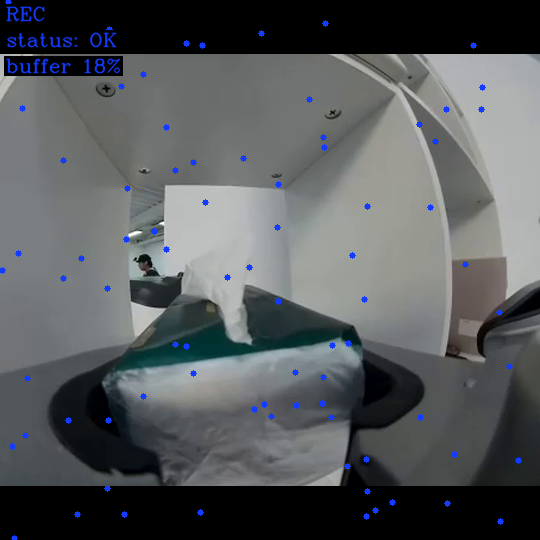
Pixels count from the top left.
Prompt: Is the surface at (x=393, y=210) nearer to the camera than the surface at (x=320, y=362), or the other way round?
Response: the surface at (x=320, y=362)

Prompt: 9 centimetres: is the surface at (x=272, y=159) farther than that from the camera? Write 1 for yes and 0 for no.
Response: 1

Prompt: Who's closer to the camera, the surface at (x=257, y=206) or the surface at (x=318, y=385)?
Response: the surface at (x=318, y=385)

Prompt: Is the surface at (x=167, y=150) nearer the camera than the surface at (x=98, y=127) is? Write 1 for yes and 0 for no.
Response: 0

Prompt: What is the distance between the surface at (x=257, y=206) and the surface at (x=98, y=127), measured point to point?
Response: 87.6 centimetres

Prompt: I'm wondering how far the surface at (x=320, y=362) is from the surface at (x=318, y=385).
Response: 1.2 centimetres

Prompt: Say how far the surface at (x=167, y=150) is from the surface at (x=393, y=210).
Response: 22.7 centimetres

